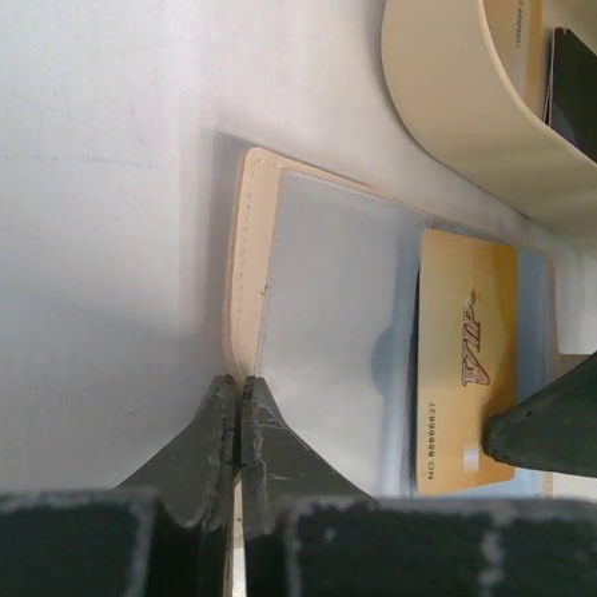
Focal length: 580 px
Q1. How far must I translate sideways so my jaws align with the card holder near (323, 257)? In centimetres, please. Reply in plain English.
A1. The TCP must translate sideways to align with the card holder near (323, 257), by 2.4 centimetres right.

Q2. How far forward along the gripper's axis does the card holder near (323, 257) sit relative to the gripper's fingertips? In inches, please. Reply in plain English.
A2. Moving straight along its axis, the tool tip reaches the level of the card holder near (323, 257) after 1.5 inches.

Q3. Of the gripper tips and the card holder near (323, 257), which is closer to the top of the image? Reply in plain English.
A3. The card holder near (323, 257) is closer to the top edge than the gripper tips.

